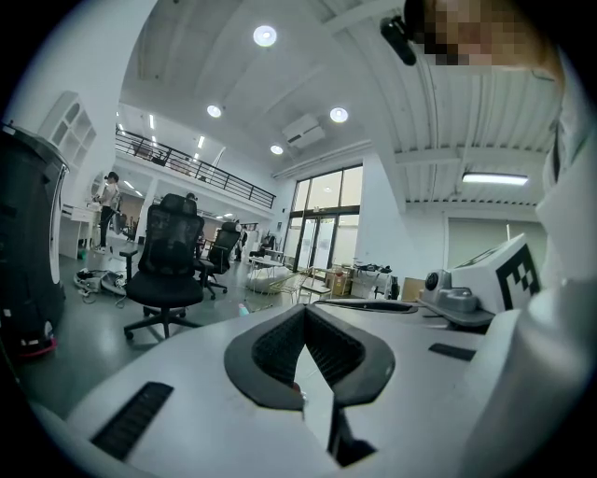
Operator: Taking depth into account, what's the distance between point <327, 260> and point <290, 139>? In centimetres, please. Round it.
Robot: ~425 centimetres.
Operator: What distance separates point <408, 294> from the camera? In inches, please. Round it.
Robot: ~102 inches.
